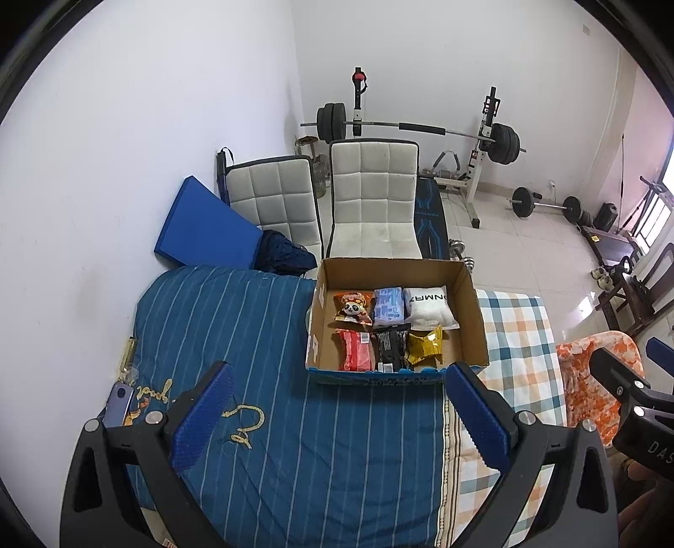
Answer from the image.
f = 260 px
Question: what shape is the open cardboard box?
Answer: rectangular

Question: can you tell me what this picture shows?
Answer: a two-jawed gripper reaches over a blue striped cover toward an open cardboard box of colourful packets, with white chairs and barbells in the room behind.

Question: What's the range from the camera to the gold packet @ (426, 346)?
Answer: approx. 48.9 centimetres

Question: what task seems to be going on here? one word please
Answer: packing

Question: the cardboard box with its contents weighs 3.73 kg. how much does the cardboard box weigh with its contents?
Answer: 3.73 kg

